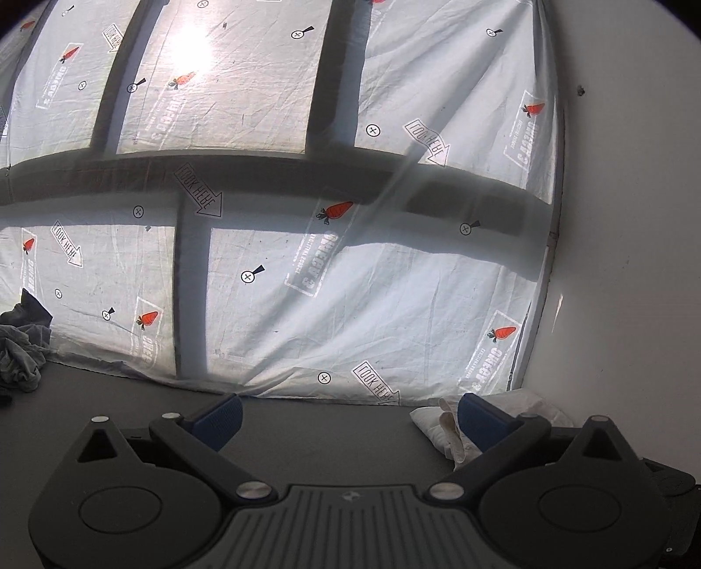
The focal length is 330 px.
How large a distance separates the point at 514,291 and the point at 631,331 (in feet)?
1.002

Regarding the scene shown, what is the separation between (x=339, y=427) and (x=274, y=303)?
287 millimetres

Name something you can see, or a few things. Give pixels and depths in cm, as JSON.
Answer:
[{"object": "white printed sheet", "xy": [351, 285], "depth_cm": 68.0}, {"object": "white garment", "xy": [438, 423], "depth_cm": 60.1}]

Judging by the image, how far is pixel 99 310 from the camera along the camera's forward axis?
25.21 inches

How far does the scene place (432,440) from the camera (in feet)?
1.923

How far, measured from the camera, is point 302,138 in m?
0.576

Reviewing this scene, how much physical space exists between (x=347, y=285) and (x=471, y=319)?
0.301 metres

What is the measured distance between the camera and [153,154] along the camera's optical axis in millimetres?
538

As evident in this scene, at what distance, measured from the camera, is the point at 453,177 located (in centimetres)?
62.0

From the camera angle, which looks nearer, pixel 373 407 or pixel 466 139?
pixel 466 139

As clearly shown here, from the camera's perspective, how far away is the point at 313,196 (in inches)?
23.83

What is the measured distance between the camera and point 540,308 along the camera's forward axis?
741 millimetres

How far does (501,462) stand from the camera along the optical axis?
0.069 metres

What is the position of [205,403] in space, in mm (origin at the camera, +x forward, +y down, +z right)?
(638, 178, -310)

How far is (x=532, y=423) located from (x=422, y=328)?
66.4cm

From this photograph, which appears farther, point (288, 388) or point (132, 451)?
point (288, 388)

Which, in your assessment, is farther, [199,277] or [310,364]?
[310,364]

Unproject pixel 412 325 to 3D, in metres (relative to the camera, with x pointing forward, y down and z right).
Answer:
(0.736, 0.015, 0.137)
